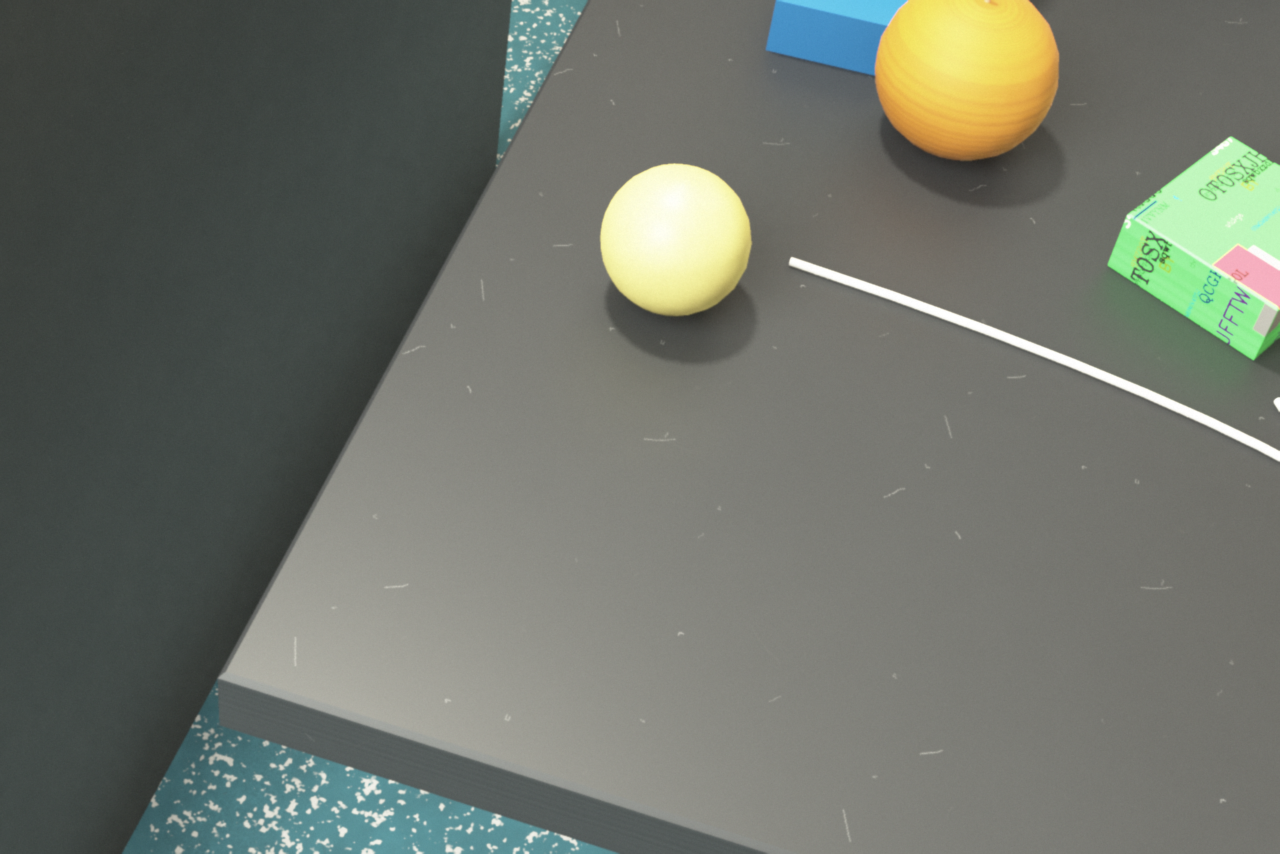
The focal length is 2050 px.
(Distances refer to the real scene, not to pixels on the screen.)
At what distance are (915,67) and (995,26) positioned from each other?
0.117 feet

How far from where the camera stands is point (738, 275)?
2.512 ft

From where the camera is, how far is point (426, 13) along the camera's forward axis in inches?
60.40

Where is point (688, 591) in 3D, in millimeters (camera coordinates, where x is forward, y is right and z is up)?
(695, 16, -56)

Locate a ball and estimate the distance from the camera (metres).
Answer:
[675,240], 0.745 metres

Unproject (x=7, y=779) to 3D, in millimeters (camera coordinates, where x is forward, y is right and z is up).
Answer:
(1143, -352, -196)

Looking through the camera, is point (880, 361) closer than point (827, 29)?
Yes

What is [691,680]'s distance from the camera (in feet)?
2.198

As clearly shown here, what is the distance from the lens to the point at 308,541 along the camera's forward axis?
68.9 centimetres

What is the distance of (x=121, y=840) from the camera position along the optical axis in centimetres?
138.8

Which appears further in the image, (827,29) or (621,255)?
(827,29)

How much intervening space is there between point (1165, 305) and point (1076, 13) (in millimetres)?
198

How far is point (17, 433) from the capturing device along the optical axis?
1.016 m

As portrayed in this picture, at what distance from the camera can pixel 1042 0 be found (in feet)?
3.167

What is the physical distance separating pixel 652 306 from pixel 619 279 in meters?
0.016

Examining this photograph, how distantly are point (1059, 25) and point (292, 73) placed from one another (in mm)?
519

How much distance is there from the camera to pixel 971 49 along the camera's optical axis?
2.699ft
